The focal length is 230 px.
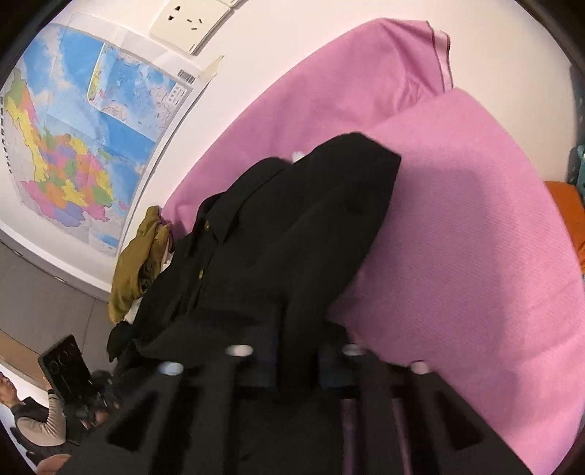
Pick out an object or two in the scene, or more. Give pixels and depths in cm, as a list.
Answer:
- mustard garment [139, 270]: 38.1 cm

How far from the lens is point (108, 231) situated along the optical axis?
0.609m

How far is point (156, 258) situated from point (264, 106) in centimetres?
36.2

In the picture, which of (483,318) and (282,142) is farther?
(282,142)

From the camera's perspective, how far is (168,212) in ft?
1.627

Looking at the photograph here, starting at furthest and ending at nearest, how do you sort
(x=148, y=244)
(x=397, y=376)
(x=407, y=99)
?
1. (x=148, y=244)
2. (x=407, y=99)
3. (x=397, y=376)

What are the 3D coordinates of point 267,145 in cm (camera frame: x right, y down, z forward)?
(-4.2, -16.4, 32.8)

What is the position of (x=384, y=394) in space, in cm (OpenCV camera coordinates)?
(2.8, 4.5, 5.6)

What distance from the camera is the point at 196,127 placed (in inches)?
12.92

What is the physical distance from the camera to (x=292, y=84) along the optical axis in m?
0.251

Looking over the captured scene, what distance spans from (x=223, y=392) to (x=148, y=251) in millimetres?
444

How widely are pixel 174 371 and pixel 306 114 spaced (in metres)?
0.322

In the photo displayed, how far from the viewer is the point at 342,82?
23.2 centimetres

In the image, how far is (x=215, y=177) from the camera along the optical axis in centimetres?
39.9

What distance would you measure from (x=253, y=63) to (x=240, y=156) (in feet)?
0.533

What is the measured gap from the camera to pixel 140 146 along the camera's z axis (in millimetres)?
345

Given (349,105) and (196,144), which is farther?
(196,144)

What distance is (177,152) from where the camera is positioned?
373 mm
